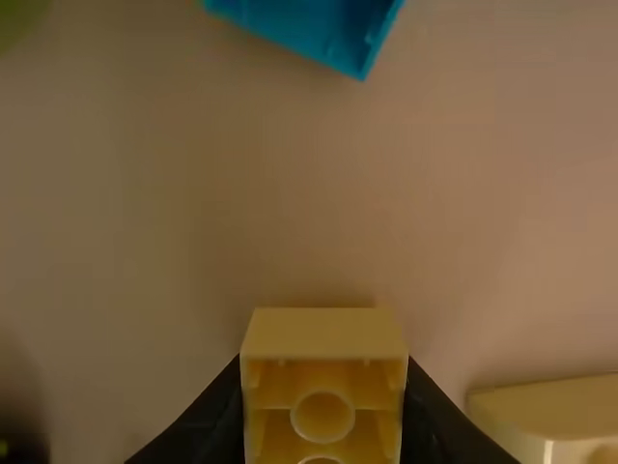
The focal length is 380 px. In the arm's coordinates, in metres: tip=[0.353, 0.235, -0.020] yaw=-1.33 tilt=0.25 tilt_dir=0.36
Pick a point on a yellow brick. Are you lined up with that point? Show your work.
Yellow brick: at (323, 333)
Going straight down, the gripper lands at: (319, 372)
Gap right in the picture ~ 0.002 m
Gap up in the picture ~ 0.017 m
Picture right, in the arm's axes = (cos(yaw), sin(yaw)) = (cos(-1.33), sin(-1.33)) = (0.238, -0.971)
Picture up, in the arm's axes = (-sin(yaw), cos(yaw)) = (0.971, 0.238)
Move = gap right * picture right + gap up * picture up = 0.002 * (0.238, -0.971) + 0.017 * (0.971, 0.238) = (0.017, 0.002) m
Target = tip + move = (0.353, 0.235) + (0.017, 0.002) = (0.370, 0.237) m
Distance to move = sqrt(0.017**2 + 0.002**2) = 0.017 m
Lined up (within 0.02 m)? 0.017 < 0.02, so yes
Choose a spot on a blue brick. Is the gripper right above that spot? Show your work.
Blue brick: at (314, 29)
Going straight down, the gripper lands at: (319, 372)
Gap right in the picture ~ 0.000 m
Gap up in the picture ~ 0.075 m
Picture right, in the arm's axes = (cos(yaw), sin(yaw)) = (cos(-1.33), sin(-1.33)) = (0.238, -0.971)
Picture up, in the arm's axes = (-sin(yaw), cos(yaw)) = (0.971, 0.238)
Move = gap right * picture right + gap up * picture up = 0.000 * (0.238, -0.971) + 0.075 * (0.971, 0.238) = (0.073, 0.018) m
Target = tip + move = (0.353, 0.235) + (0.073, 0.018) = (0.426, 0.253) m
Distance to move = sqrt(0.073**2 + 0.018**2) = 0.075 m
Lined up (within 0.02 m)? 0.075 >= 0.02, so no
